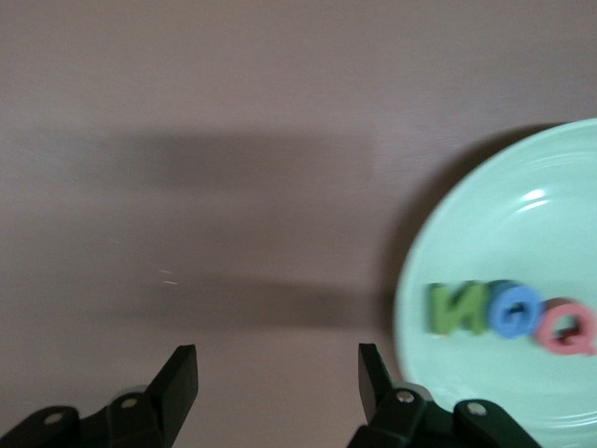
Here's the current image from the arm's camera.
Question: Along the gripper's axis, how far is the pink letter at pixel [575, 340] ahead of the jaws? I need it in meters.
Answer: 0.04

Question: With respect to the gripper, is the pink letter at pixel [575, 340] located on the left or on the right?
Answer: right

